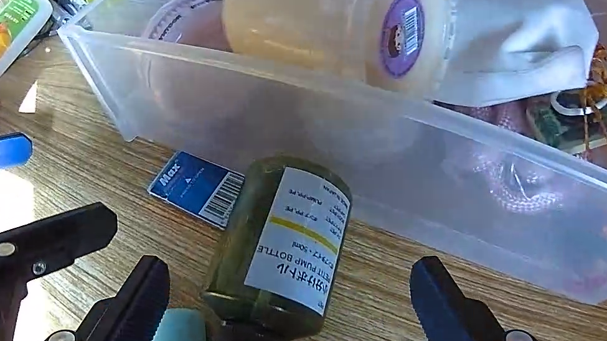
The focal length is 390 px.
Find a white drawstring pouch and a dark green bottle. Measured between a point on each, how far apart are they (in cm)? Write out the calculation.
White drawstring pouch: pixel (527, 33), depth: about 10.5 cm
Dark green bottle: pixel (274, 263), depth: about 10.7 cm
Gap in the image plane: about 11.0 cm
Depth gap = 10.7 - 10.5 = 0.2 cm
Distance = sqrt(gap in the image plane^2 + depth gap^2) = sqrt(11.0^2 + 0.2^2) = 11.0 cm
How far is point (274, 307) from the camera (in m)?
0.100
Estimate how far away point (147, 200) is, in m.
0.177
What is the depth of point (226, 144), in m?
0.154
